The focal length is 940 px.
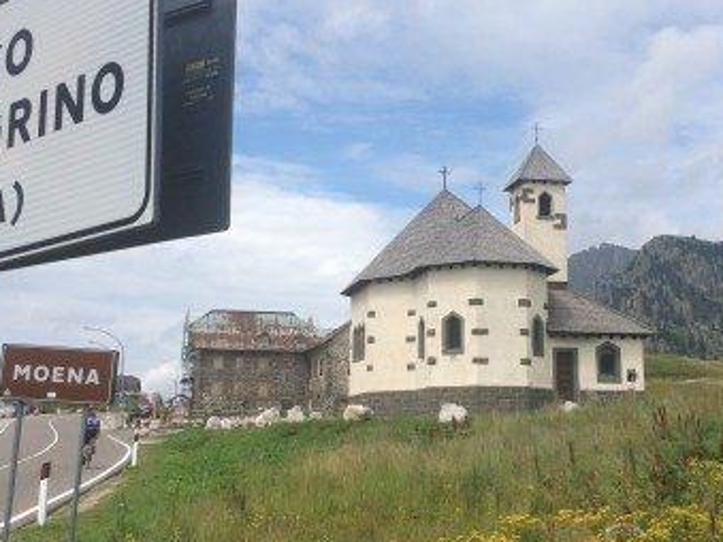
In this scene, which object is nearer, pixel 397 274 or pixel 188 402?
pixel 397 274

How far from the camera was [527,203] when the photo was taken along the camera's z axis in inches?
1737

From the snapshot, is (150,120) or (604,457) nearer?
(150,120)

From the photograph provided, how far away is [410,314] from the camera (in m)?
38.8

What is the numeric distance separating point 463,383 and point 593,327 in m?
7.12

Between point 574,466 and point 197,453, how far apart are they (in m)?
17.2

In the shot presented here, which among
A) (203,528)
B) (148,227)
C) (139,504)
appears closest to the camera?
(148,227)

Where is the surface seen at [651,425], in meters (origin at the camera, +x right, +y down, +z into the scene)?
(4.79, 2.55, 15.38)

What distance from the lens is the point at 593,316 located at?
40.5 meters

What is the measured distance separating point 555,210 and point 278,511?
34.3m

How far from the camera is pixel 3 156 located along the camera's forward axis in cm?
261

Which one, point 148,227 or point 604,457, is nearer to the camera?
point 148,227

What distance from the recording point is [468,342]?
36329mm

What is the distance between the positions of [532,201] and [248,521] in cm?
3440

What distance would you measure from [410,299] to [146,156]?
1457 inches

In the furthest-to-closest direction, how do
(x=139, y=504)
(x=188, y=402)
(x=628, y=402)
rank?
(x=188, y=402), (x=628, y=402), (x=139, y=504)

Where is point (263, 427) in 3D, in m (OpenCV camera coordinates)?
(-3.33, 5.35, 32.63)

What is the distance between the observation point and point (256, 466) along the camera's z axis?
67.2 ft

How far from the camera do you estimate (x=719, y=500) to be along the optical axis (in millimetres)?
10129

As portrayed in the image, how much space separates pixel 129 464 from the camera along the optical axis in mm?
29344

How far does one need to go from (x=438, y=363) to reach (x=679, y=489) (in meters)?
26.1

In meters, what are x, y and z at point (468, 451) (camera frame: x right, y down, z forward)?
(1.80, 3.03, 15.86)

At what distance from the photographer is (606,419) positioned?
18354mm
